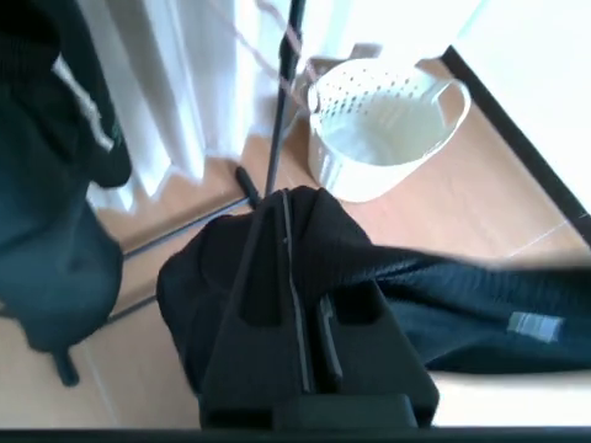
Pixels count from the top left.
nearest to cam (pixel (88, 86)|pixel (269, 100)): pixel (88, 86)
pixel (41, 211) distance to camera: 35cm
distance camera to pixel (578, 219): 150cm
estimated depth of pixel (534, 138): 153cm
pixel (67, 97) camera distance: 44cm
